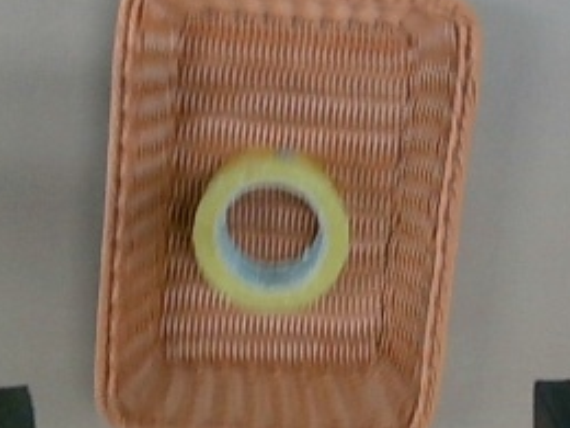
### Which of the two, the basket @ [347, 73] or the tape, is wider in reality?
the basket

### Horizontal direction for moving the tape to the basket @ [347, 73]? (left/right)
right

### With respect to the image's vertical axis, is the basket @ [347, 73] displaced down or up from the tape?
up

